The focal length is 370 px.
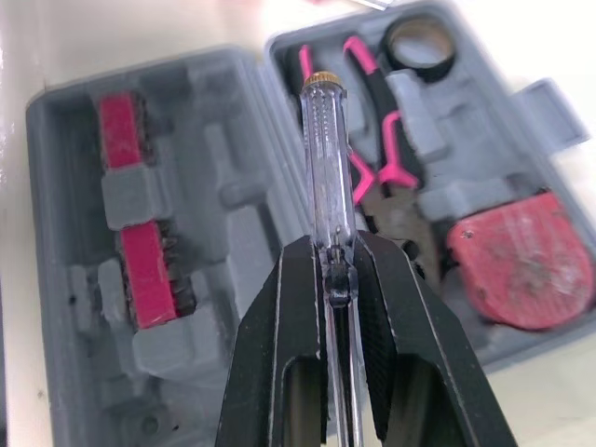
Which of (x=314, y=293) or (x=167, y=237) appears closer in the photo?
(x=314, y=293)

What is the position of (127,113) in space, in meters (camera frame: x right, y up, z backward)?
(-0.087, 0.057, -0.186)

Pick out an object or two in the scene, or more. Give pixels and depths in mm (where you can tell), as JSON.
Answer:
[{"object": "tool case", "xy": [186, 234], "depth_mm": 179}, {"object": "clear-handled screwdriver", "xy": [328, 158]}, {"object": "red tape measure", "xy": [521, 262], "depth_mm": 160}]

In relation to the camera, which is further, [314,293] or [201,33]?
[201,33]

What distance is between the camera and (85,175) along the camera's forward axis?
7.51 inches

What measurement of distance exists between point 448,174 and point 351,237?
0.121 metres

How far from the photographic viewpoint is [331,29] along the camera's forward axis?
200 mm

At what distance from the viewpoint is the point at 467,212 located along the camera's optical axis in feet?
0.569

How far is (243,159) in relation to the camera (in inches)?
7.53

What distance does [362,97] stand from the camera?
0.637 feet

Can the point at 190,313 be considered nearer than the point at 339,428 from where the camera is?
No

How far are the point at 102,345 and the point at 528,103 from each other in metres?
0.243

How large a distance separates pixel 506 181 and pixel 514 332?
0.076 m

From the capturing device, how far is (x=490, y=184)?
18.3 cm

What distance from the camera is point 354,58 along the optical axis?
199 millimetres

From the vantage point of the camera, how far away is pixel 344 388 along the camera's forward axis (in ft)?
0.285

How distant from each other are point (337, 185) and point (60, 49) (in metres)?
0.246

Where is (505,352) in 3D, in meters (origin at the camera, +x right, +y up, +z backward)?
(0.087, -0.054, -0.152)
